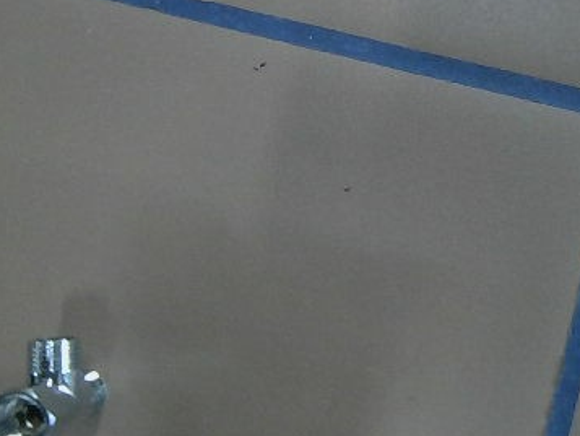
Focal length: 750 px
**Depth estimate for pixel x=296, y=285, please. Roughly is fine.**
0.32 m

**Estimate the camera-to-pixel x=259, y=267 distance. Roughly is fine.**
0.33 m

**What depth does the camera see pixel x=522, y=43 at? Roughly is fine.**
0.31 m

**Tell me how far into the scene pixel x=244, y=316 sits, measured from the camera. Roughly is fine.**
0.33 m

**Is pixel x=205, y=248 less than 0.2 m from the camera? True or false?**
False

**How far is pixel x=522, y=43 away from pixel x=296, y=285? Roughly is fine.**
0.14 m

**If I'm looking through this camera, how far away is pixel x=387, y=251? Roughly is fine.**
0.32 m

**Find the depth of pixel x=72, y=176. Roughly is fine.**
0.34 m

